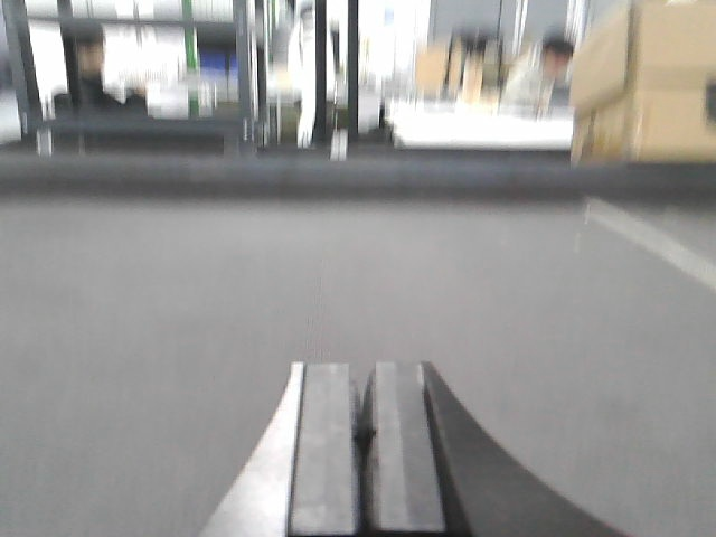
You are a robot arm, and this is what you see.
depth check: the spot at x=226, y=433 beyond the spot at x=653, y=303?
no
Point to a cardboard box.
x=655, y=79
